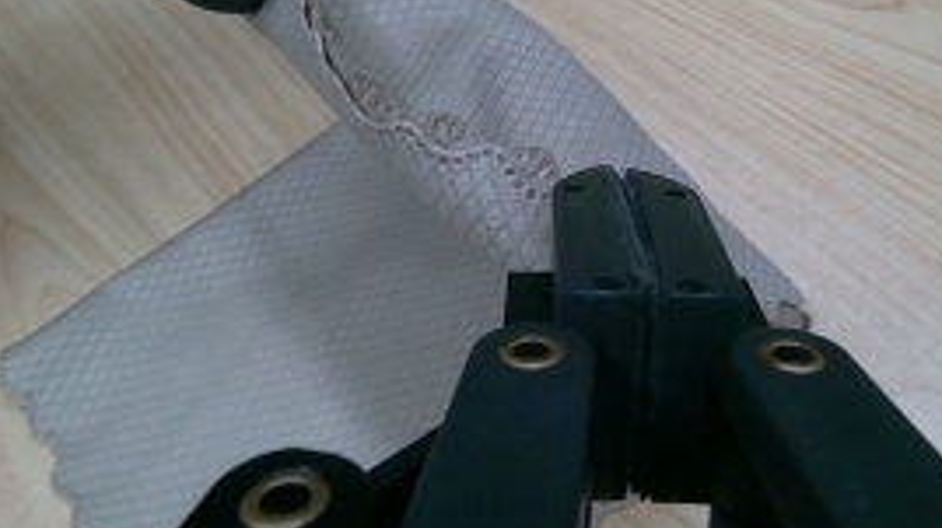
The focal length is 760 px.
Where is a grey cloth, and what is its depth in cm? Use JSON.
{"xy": [281, 337], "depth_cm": 17.9}
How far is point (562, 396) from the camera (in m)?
0.07
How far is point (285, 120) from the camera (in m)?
0.22
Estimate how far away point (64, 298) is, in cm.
19.4
